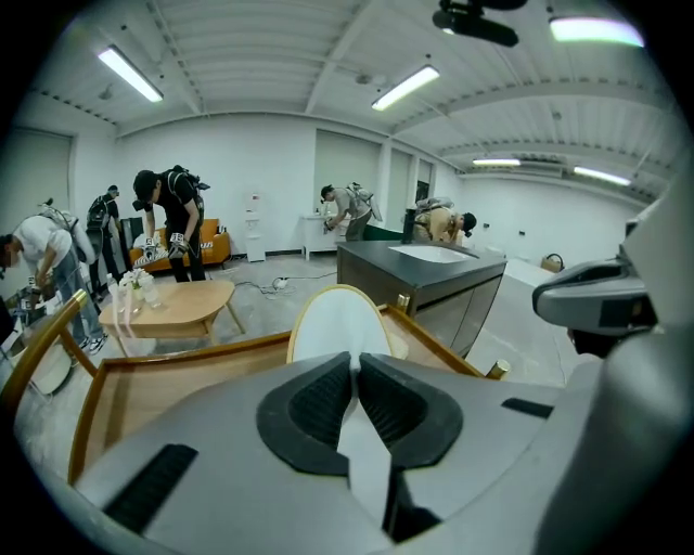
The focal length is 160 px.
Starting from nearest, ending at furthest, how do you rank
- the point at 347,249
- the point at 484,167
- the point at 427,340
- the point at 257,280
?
the point at 427,340 < the point at 347,249 < the point at 257,280 < the point at 484,167

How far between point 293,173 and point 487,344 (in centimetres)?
362.4

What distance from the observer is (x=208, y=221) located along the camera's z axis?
2181mm

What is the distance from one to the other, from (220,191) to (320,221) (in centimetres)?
185.5

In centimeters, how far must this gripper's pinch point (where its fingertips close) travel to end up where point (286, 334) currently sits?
21.1

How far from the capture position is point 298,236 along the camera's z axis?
3.066 metres

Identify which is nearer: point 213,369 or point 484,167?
point 213,369

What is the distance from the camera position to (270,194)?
101.22 inches

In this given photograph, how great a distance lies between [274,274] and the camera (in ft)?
7.134

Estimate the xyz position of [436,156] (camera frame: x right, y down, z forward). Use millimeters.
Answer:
(2246, -3174, 3487)

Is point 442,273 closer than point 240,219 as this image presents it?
Yes

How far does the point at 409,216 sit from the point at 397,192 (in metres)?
3.602

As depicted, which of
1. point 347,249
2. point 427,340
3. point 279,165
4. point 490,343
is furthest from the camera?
point 279,165

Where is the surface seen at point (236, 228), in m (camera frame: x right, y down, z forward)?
(-2.046, -0.861, 2.524)

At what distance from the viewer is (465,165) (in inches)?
144.43

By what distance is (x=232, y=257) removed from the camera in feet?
8.687

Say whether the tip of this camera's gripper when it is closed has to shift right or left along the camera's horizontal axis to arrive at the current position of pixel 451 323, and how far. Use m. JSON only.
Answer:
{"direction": "right", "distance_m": 0.370}

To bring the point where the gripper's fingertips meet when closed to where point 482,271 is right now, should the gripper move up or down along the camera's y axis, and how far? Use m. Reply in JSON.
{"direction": "up", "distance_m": 0.071}

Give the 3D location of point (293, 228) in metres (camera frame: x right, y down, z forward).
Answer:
(-1.110, -0.921, 2.967)

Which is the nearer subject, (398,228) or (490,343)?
(490,343)

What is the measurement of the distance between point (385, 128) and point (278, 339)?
4163 mm

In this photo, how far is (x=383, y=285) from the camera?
46.5 cm

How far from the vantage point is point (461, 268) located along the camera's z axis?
0.472 m

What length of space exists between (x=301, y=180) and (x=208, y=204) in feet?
5.642

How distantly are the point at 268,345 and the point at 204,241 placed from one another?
9.835 ft

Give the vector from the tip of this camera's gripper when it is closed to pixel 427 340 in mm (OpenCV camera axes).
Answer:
(138, 71, 176)

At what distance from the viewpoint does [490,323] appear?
1258 millimetres
